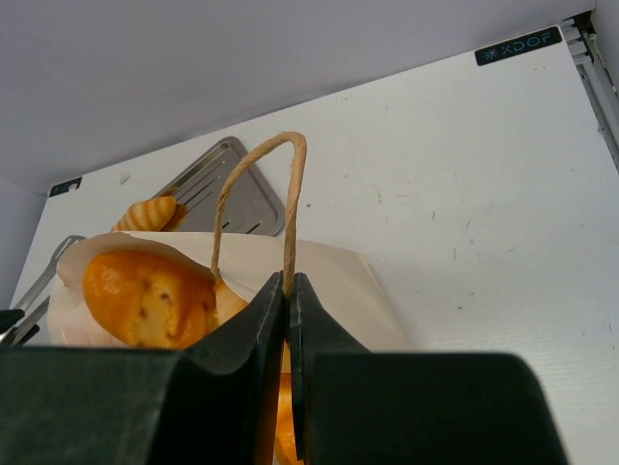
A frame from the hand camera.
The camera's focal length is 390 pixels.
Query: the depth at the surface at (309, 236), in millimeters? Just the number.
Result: 587
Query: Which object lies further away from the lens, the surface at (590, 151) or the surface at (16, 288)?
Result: surface at (16, 288)
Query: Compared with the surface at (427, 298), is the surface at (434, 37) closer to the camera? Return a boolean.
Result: false
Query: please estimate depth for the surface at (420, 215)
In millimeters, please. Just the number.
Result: 528
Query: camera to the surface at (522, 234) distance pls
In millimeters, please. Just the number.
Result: 463
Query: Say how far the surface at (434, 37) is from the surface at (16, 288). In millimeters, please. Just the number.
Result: 974
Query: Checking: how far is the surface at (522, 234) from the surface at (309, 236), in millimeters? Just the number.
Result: 280
